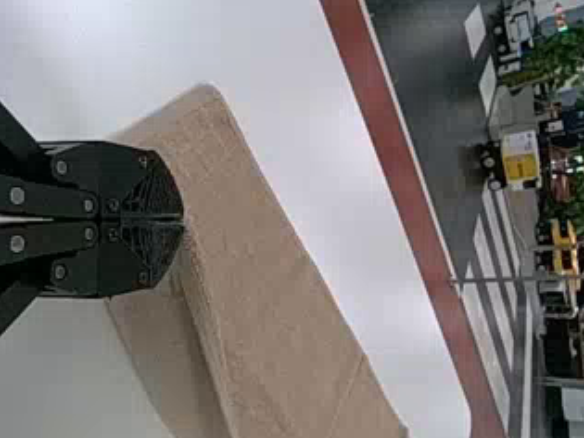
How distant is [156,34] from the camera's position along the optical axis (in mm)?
366

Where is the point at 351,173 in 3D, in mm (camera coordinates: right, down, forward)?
(92, -70, 612)

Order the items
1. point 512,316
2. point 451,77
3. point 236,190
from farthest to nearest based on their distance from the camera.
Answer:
point 512,316 > point 451,77 > point 236,190

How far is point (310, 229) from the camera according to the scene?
0.512 m

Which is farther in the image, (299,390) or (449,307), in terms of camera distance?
(449,307)

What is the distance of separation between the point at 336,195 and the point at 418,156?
2969 mm

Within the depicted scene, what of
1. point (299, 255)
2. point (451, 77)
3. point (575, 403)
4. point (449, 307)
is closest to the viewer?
point (299, 255)

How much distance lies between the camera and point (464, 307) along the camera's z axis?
3.851 m

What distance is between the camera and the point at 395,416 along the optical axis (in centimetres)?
60.7

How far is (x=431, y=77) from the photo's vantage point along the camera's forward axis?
392.9cm

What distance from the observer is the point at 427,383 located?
753mm

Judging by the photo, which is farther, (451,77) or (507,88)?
(507,88)

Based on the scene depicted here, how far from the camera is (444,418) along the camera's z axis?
0.797 meters

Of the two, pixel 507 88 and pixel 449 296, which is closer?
pixel 449 296

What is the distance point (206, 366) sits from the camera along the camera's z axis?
0.363m

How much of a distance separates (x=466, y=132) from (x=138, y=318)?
5.210 metres

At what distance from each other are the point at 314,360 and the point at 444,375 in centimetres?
49.0

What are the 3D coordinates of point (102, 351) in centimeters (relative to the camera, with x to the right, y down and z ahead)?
(-13.9, 9.8, 30.5)

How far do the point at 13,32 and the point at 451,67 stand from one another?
204.01 inches

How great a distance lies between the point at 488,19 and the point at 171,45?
362.95 inches

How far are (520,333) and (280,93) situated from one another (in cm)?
698.7

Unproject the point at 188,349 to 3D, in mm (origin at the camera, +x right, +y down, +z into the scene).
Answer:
(-89, 113, 353)

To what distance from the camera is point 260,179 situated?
1.437ft
